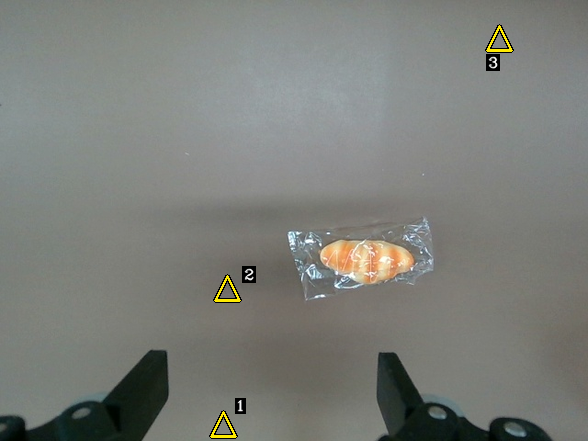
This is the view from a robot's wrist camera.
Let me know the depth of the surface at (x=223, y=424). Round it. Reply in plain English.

It's 59 cm away.

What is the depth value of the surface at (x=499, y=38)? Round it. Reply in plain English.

Looks like 46 cm.

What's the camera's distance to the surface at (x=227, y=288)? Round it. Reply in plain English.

Depth: 54 cm.

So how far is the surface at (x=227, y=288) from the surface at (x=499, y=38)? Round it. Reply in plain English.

Roughly 51 cm.

